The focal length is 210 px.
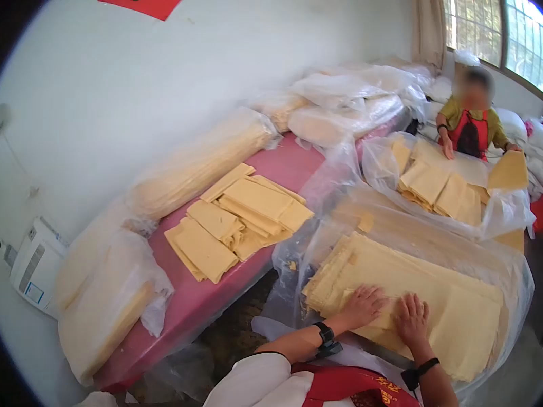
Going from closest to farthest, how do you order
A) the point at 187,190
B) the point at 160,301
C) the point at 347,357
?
the point at 347,357, the point at 160,301, the point at 187,190

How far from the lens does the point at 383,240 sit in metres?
0.711

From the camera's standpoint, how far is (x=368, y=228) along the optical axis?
74.1cm

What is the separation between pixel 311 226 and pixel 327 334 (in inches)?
16.16

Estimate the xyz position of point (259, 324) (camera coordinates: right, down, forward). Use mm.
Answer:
(-50, 425, 642)

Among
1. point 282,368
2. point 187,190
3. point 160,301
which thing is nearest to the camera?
point 282,368

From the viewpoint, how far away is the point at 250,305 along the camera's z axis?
3.704ft

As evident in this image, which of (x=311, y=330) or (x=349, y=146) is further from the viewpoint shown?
(x=349, y=146)

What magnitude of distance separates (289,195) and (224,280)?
359 mm

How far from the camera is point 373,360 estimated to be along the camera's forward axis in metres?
0.376

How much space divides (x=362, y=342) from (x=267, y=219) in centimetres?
50.7

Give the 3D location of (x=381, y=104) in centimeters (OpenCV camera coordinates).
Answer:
(59.1, -55.5, 93.2)

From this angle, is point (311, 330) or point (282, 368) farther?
point (311, 330)

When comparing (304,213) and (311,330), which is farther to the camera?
(304,213)

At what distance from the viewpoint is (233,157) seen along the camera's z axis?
0.920 m

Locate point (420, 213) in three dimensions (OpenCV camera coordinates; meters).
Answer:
(0.582, 0.036, 0.661)

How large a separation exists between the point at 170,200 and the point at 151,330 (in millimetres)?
532

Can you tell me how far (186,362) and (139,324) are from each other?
406mm

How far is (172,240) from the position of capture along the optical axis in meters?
0.718

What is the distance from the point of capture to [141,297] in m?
0.519

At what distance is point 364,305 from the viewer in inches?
19.48

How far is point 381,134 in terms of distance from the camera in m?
0.997

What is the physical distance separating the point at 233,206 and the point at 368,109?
0.813 m
